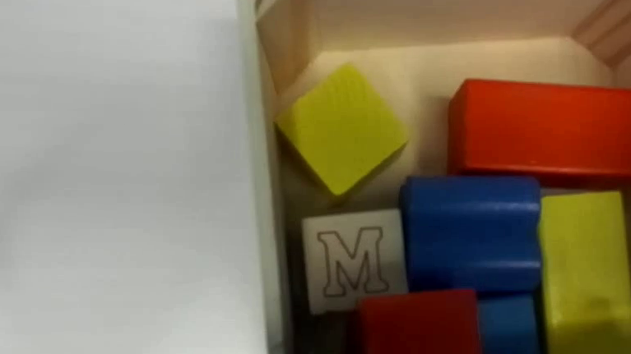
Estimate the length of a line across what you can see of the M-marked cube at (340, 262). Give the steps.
True span ≈ 3.0 cm
Edges: (305, 266), (403, 256)
Apparent span = √((403 - 305)² + (266 - 256)²) = 99 px
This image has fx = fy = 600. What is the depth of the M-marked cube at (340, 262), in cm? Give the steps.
Depth = focal length × true span / apparent span = 600 × 3.0 / 99 = 18.2 cm
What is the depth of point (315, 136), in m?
0.190
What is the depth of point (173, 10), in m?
0.210
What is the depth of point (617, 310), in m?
0.190
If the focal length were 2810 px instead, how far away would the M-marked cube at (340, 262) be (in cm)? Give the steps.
Depth = focal length × true span / apparent span = 2810 × 3.0 / 99 = 85.2 cm
